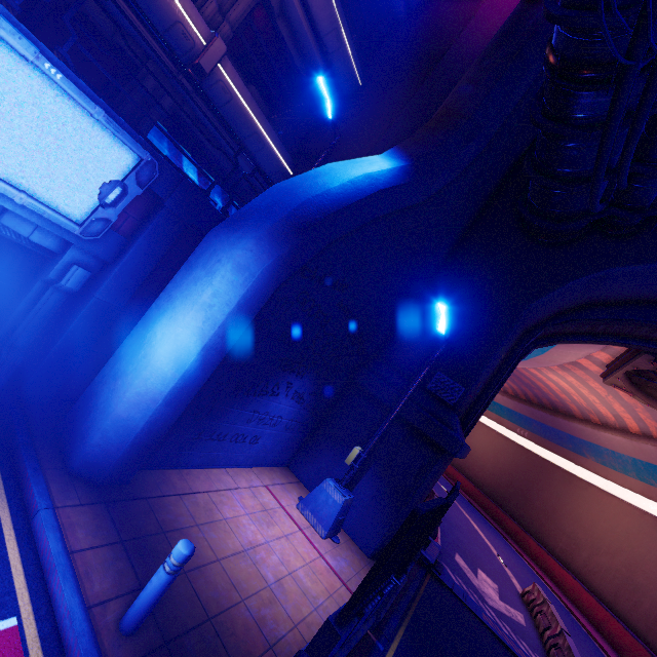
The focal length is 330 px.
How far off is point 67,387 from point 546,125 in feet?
35.7

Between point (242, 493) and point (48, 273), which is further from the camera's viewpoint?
point (242, 493)

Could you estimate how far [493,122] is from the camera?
8.10 meters

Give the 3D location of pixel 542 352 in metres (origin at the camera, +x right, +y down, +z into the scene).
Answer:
(11.02, 1.24, 16.91)

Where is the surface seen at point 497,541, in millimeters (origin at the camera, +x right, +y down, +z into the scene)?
(12201, 15390, 23734)

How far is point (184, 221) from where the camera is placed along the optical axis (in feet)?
19.4

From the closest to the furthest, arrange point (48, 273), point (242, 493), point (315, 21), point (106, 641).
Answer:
point (106, 641) < point (48, 273) < point (242, 493) < point (315, 21)

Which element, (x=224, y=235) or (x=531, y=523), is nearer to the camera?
(x=224, y=235)

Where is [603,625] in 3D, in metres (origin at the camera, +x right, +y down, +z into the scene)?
(15.74, 17.03, 18.83)

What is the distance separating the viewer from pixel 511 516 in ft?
99.2

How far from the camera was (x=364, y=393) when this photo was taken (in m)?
10.2

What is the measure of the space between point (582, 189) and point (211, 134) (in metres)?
11.3

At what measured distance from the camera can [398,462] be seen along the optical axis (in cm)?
910

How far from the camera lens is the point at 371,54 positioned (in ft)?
45.9

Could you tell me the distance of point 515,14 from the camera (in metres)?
8.46

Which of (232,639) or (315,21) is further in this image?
(315,21)

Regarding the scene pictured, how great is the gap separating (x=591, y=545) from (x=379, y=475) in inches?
972

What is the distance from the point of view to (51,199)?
4441mm

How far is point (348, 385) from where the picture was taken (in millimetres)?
10492

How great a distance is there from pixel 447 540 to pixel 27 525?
54.7 ft

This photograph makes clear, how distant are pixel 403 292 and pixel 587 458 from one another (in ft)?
91.8

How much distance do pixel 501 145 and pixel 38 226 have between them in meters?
11.4

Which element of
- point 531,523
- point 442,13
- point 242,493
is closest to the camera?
point 242,493
